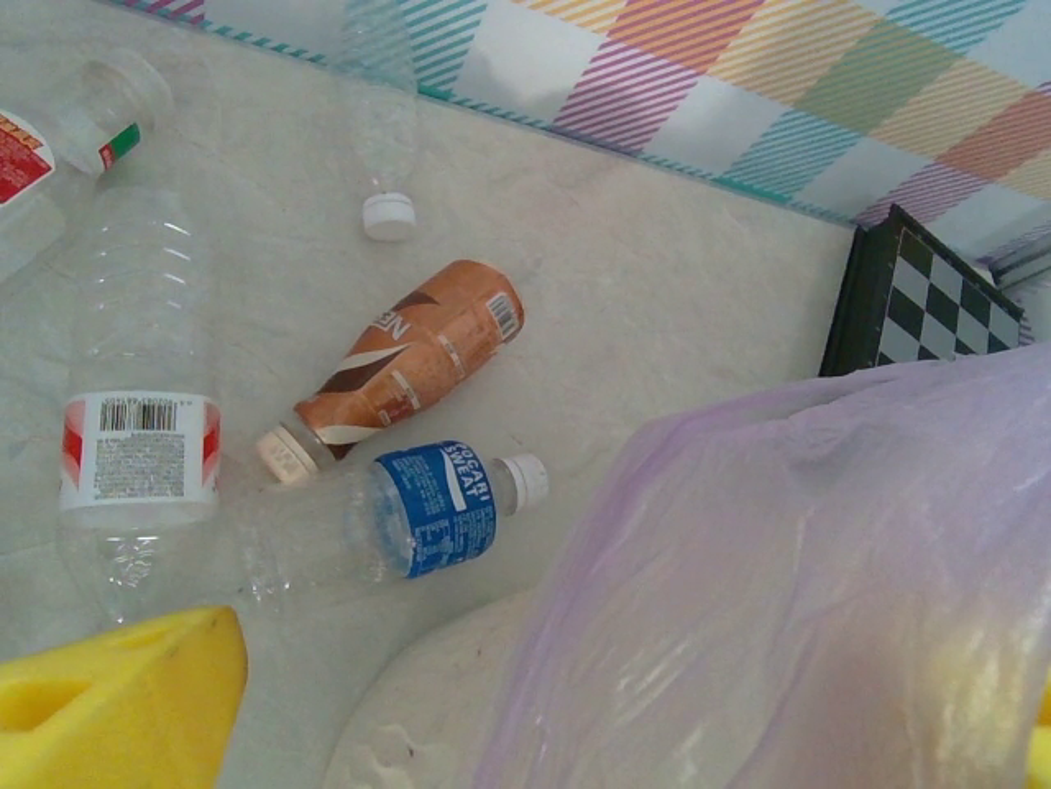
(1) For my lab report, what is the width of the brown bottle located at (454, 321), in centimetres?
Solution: The brown bottle located at (454, 321): about 5.0 cm.
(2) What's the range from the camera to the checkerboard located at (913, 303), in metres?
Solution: 0.567 m, roughly.
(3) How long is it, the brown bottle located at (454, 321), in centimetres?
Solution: It's about 16.1 cm long.
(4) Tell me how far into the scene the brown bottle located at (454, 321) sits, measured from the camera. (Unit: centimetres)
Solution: It's about 34.9 cm away.
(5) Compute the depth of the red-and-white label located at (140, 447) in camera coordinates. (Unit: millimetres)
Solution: That's 267 mm.
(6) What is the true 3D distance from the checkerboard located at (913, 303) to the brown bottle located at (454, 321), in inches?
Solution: About 17.5 in apart.
